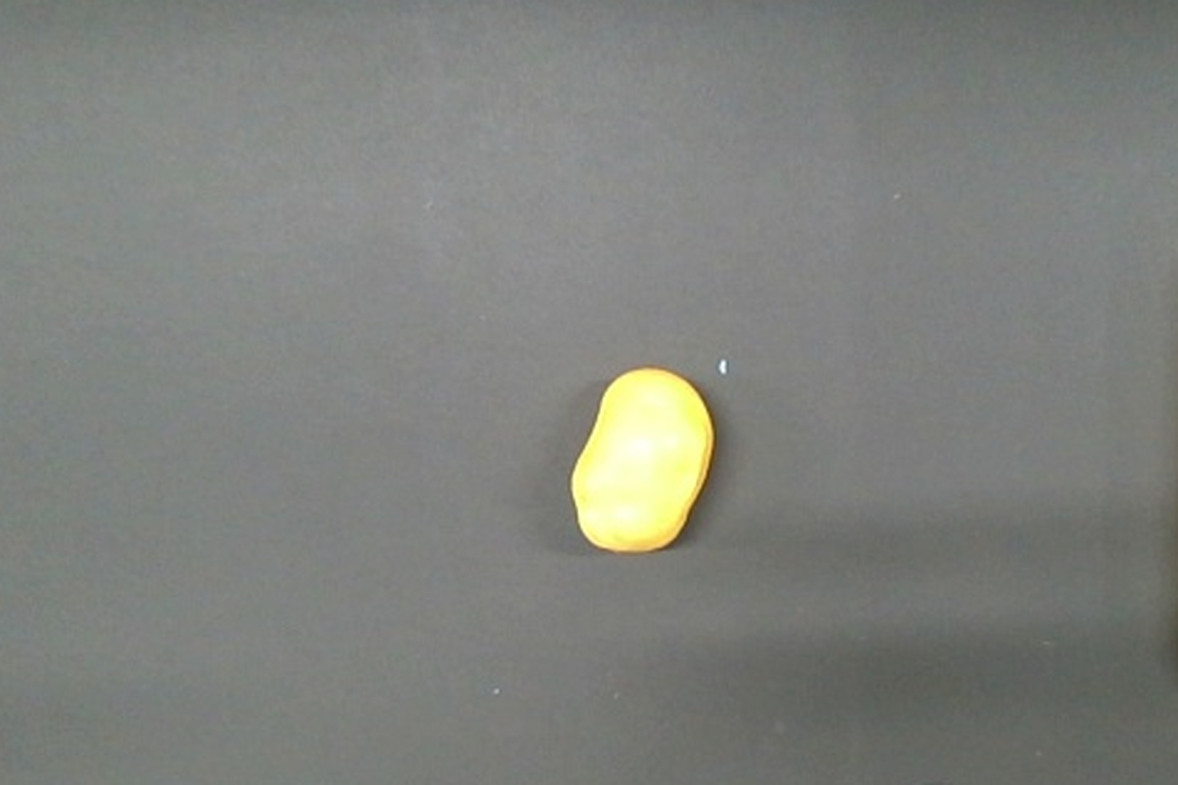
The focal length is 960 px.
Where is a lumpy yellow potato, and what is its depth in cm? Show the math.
Location: (640, 467)
Edge pixels: (610, 548), (678, 376)
Size in pixels = sqrt((678 - 610)^2 + (548 - 376)^2) = 185 px
Real size: about 9.3 cm
Distance from the camera = focal length * real size / size in pixels = 960 * 9.3 / 185 = 48.3 cm
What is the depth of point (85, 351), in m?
0.50
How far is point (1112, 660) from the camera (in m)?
0.53
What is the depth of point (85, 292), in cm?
49.4
